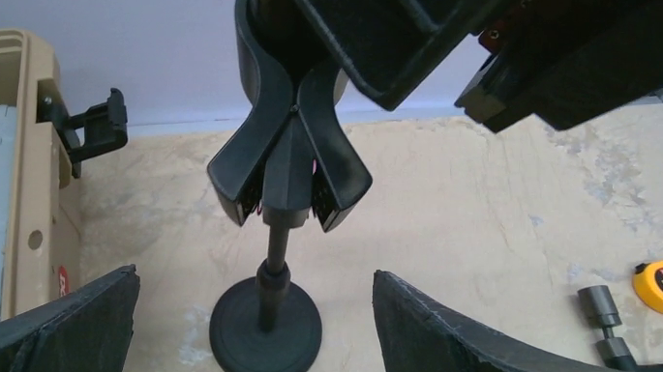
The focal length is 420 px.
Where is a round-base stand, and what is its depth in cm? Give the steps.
Location: (264, 357)
Endpoints: (210, 326), (320, 342)
Size in pixels = √((320 - 210)² + (342 - 326)²) = 111 px
Physical size ≈ 10.6 cm
Distance from the camera = focal length · physical size / size in pixels = 420 · 10.6 / 111 = 40.1 cm
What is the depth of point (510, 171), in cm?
54.3
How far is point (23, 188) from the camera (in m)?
0.28
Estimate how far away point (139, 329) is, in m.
0.41
